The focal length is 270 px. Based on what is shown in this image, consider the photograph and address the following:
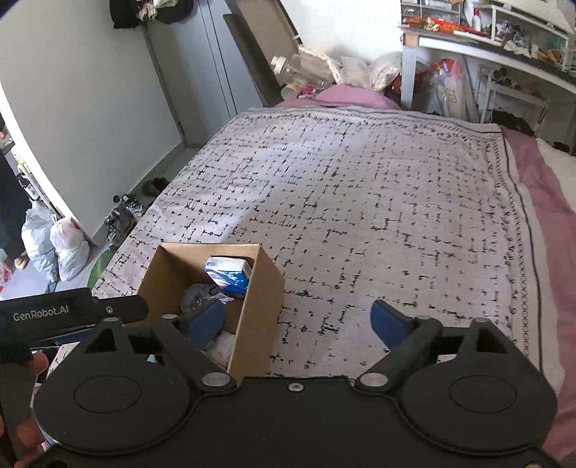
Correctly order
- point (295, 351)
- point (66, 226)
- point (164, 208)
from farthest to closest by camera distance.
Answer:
point (66, 226)
point (164, 208)
point (295, 351)

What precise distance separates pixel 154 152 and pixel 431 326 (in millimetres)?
1774

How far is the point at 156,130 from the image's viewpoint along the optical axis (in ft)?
4.735

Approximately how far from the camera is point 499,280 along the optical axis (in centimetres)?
29.1

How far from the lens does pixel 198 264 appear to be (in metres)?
0.338

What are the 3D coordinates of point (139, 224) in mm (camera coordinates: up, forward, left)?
(28, 496, 327)

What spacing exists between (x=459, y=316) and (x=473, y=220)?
17.1cm

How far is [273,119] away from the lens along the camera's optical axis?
68.6 centimetres

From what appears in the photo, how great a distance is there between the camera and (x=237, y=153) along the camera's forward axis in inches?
23.66

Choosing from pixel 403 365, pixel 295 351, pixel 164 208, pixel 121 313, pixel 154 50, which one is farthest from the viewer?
pixel 154 50

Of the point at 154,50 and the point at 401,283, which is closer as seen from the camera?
the point at 401,283

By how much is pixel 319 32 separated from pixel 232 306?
1152 mm

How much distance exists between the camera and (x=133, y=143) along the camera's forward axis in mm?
1302

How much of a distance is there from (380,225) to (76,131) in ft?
4.683

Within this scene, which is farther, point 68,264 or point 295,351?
point 68,264

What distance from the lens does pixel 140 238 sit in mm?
468

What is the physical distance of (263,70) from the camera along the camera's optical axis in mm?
796

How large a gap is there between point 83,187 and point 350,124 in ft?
4.301

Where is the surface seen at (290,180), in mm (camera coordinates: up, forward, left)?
(109, 506, 10)

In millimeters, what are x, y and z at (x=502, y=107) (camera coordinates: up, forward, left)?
(579, 825, -917)

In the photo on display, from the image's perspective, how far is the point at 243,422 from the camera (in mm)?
43

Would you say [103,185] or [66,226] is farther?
[103,185]

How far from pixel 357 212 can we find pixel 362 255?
0.081 meters
